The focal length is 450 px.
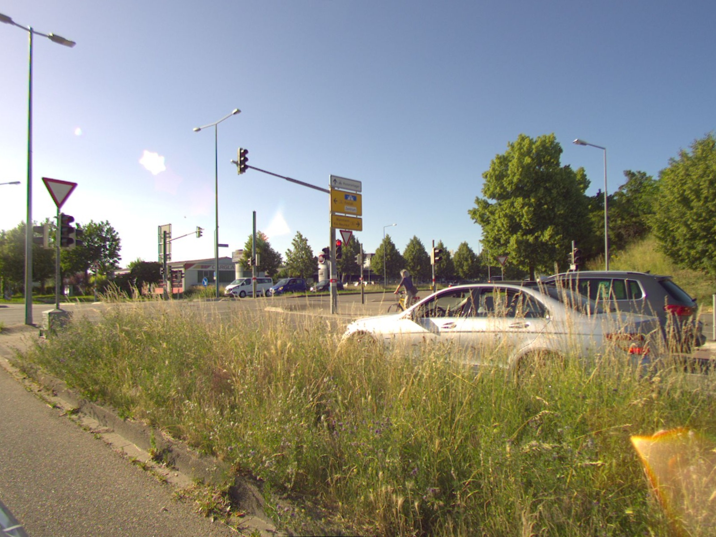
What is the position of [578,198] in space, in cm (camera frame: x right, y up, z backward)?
(1742, 543, -3658)

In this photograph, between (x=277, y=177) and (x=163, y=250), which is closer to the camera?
(x=277, y=177)

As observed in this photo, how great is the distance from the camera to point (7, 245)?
51935mm

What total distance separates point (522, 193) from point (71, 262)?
55.8 metres

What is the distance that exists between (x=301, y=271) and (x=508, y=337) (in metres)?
62.4

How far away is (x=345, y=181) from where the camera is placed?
1986 centimetres

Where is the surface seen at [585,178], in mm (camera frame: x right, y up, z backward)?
(22038, 8488, -44914)

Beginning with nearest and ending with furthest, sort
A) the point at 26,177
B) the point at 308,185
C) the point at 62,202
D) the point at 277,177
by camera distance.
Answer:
the point at 62,202, the point at 26,177, the point at 277,177, the point at 308,185

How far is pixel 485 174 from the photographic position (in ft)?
125

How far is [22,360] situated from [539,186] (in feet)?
119

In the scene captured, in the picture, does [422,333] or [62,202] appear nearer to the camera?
[422,333]

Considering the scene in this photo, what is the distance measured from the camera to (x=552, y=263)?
32717 mm

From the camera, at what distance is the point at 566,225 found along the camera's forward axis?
34137 millimetres

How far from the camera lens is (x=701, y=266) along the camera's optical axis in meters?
20.4

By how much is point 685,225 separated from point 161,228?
3857 centimetres

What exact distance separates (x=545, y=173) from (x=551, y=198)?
6.59 ft

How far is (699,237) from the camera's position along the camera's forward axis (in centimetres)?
1940

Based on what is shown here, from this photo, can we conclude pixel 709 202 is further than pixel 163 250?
No

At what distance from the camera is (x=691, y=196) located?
20.1m

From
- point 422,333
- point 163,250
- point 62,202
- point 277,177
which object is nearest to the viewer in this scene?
point 422,333

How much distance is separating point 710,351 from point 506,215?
111ft

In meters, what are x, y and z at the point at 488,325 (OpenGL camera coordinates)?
(1.63, -0.69, -5.72)

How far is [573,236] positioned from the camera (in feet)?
110
